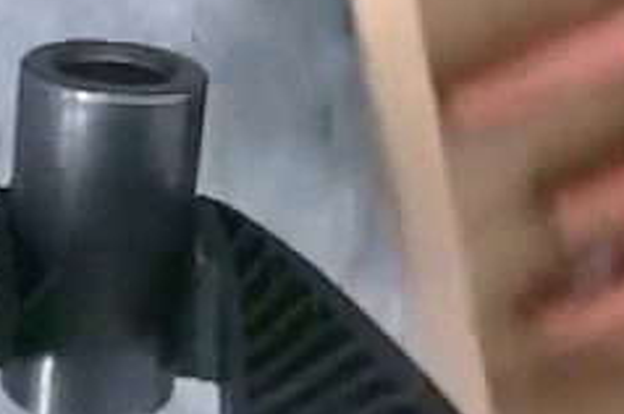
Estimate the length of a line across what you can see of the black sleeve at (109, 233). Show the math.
True size ≈ 1.8 cm
Endpoints: (17, 233), (195, 233)
Size in the image = 195 - 17 = 178 px
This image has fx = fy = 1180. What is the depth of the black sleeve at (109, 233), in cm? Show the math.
Depth = focal length × true size / size in the image = 1180 × 1.8 / 178 = 11.9 cm
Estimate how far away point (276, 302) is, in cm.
10.9
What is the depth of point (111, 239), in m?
0.112
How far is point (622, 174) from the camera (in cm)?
15.5
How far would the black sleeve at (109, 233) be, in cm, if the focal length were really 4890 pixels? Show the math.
Depth = focal length × true size / size in the image = 4890 × 1.8 / 178 = 49.4 cm
